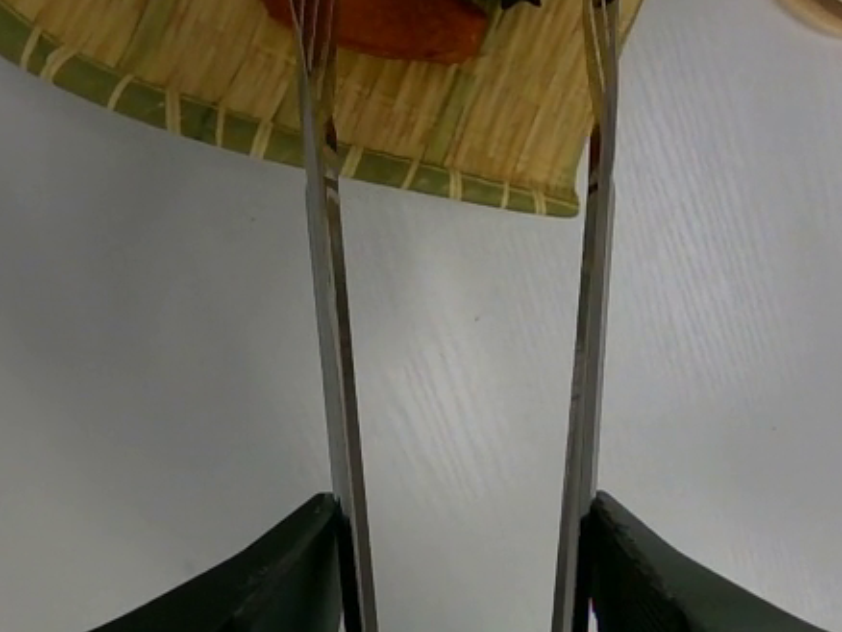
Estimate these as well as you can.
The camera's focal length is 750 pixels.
jaw tips to the woven tray near column 120, row 10 forward along the gripper's axis: 13.9 cm.
hand lateral shift for the woven tray near column 120, row 10: 9.7 cm to the left.
